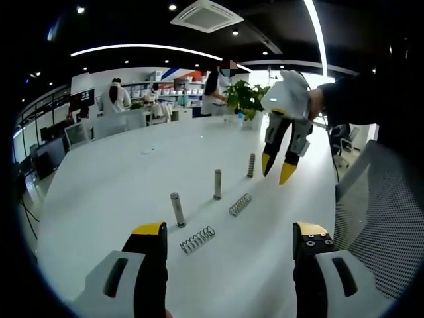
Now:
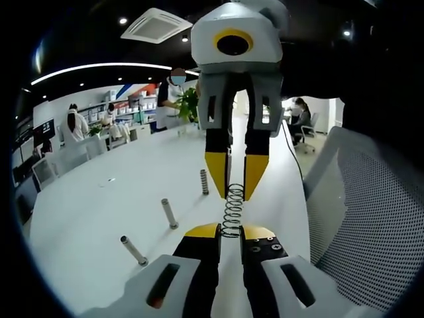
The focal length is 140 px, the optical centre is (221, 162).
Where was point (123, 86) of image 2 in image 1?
[169, 69]
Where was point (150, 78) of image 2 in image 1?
[197, 65]
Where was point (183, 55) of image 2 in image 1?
[233, 47]
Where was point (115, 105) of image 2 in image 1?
[160, 85]
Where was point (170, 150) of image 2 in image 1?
[216, 135]
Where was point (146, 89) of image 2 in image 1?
[192, 75]
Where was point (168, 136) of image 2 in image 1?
[214, 122]
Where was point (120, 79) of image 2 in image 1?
[166, 61]
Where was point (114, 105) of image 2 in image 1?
[159, 86]
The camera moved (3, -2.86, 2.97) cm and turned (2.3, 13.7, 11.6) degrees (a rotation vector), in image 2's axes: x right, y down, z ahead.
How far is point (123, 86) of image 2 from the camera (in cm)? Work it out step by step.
Match in image 1: (169, 69)
Lens distortion: too large to triangulate
Estimated depth ≈ 286.4 cm
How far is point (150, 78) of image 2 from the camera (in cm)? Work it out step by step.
Match in image 1: (197, 65)
Lens distortion: too large to triangulate
Estimated depth ≈ 338.4 cm
